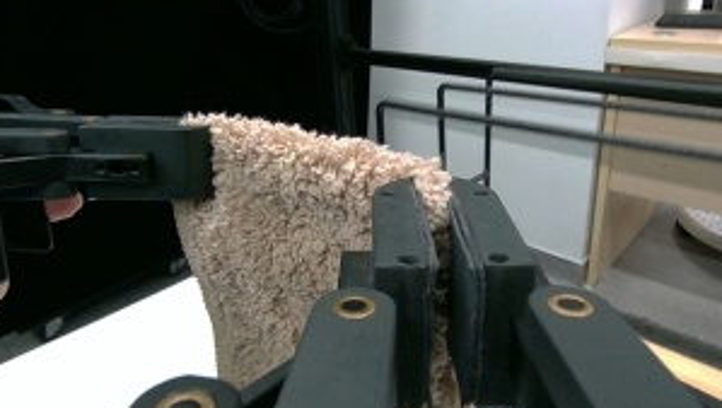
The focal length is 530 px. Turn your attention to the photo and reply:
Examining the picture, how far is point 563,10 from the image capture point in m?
1.321

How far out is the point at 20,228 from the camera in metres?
0.196

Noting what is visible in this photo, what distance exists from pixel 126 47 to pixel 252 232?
52.08 inches

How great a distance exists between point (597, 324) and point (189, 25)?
1507 mm

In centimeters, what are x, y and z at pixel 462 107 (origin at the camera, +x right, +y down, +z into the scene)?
(32.3, -30.7, 164.3)

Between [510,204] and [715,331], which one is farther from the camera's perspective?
[510,204]

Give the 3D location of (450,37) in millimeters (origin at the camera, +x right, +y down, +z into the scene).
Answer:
(275, -512, 1583)

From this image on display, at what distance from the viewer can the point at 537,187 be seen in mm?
1565

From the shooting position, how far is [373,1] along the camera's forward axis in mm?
1738

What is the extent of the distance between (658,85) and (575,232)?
2.147 ft

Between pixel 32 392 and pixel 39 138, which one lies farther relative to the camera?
pixel 32 392

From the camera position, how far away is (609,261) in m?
1.647

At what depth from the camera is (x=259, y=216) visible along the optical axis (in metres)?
0.171

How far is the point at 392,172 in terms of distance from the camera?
0.435ft

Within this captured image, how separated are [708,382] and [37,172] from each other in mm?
515

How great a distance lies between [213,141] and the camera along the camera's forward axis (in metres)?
0.173

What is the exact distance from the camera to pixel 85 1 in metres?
1.222

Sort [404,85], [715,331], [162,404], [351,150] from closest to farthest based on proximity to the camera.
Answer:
[162,404] → [351,150] → [715,331] → [404,85]

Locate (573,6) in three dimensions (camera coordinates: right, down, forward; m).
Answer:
(0.543, -0.506, 1.297)

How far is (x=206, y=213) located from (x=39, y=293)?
1.585m

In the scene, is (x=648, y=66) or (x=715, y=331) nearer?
(x=648, y=66)

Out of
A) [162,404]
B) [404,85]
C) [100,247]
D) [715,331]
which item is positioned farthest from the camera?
[404,85]

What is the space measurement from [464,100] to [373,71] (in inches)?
15.36
